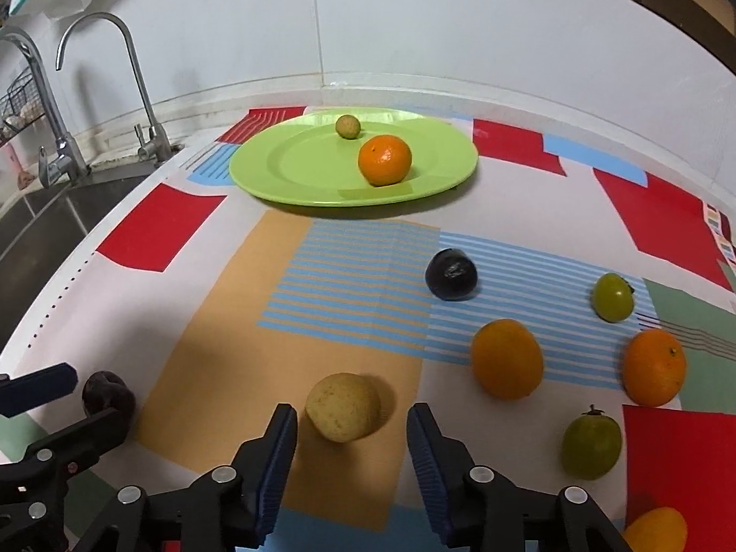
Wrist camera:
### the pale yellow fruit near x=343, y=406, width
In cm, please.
2.8

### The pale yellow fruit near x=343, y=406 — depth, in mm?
115

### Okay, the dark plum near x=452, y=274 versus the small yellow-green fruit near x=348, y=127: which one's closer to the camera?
dark plum

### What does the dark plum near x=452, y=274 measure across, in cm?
2.7

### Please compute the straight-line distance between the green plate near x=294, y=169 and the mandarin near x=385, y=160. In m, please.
0.090

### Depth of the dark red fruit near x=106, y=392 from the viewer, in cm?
11.9

